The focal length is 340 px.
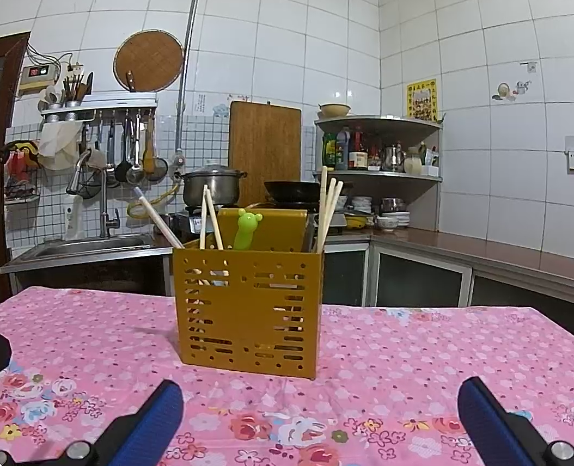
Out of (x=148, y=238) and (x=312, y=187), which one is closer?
(x=148, y=238)

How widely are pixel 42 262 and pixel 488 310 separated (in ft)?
4.092

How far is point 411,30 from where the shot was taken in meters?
1.902

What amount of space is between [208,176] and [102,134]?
0.645 m

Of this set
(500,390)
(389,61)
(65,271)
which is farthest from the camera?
(389,61)

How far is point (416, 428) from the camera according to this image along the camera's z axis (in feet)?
0.749

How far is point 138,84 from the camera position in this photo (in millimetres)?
1477

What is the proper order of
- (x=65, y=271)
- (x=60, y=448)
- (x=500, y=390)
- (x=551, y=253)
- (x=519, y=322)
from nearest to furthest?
(x=60, y=448)
(x=500, y=390)
(x=519, y=322)
(x=65, y=271)
(x=551, y=253)

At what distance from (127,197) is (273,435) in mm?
1527

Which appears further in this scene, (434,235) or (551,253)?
(434,235)

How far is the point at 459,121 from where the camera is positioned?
166.2 centimetres

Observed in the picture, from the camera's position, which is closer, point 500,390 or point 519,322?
point 500,390

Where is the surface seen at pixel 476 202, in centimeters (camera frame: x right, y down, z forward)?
(100.9, -19.3, 159.9)

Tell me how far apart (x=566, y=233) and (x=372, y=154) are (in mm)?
1173

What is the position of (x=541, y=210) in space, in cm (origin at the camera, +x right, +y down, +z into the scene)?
(119.2, -15.2, 125.8)

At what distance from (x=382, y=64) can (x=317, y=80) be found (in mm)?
600

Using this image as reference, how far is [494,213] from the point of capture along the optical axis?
4.929ft

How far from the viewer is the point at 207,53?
1641 mm

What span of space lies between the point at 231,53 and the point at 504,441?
2008 millimetres

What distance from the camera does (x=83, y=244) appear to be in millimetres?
1231

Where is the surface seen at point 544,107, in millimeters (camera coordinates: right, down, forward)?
(1205, -672, 1191)

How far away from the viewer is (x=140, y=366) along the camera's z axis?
325mm

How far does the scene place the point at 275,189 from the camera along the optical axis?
5.194ft
